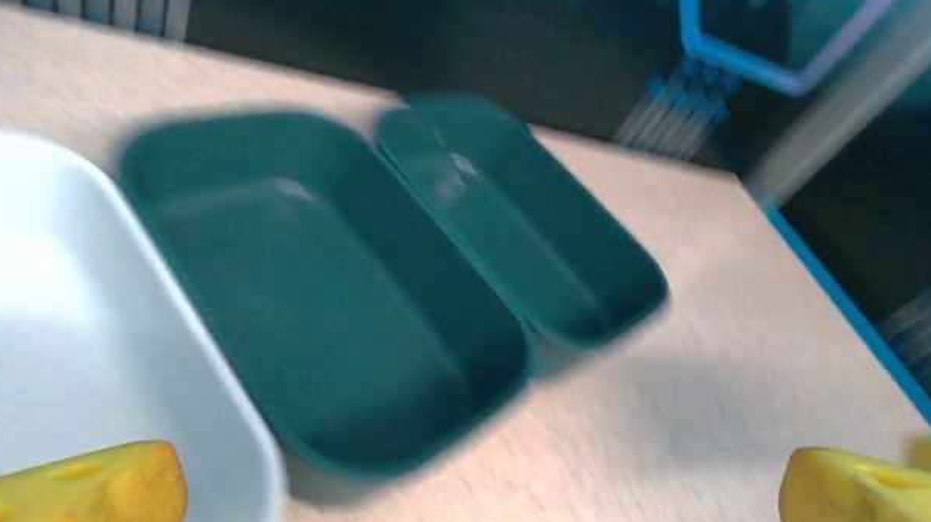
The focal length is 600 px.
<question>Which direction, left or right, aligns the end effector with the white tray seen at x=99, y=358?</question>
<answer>Left.</answer>
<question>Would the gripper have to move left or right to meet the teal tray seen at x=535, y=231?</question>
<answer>Right.</answer>
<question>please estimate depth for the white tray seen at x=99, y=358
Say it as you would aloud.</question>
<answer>Twelve inches.</answer>
